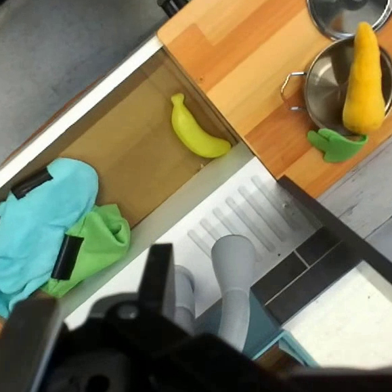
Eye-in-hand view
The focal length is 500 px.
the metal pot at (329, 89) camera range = 49.4 centimeters.
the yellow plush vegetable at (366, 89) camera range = 45.4 centimeters.
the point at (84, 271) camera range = 55.0 centimeters.
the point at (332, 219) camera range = 41.2 centimeters.
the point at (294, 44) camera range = 48.8 centimeters.
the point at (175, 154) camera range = 61.2 centimeters.
